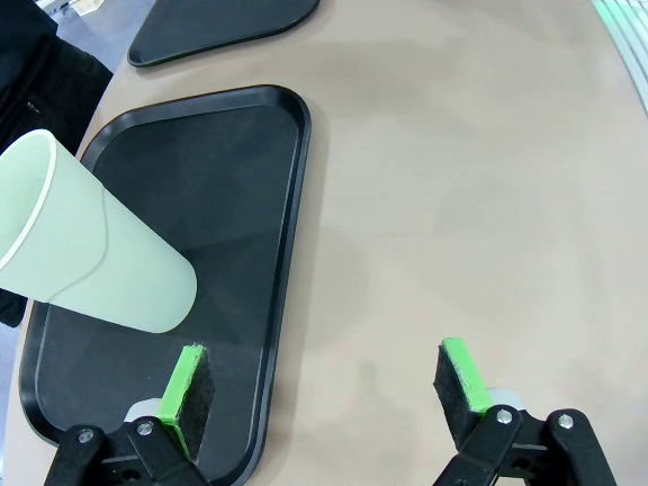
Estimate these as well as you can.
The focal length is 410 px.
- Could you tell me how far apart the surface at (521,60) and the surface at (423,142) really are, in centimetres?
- 13.3 cm
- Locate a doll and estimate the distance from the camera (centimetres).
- not visible
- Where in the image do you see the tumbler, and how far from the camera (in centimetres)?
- (72,260), 17.9 cm
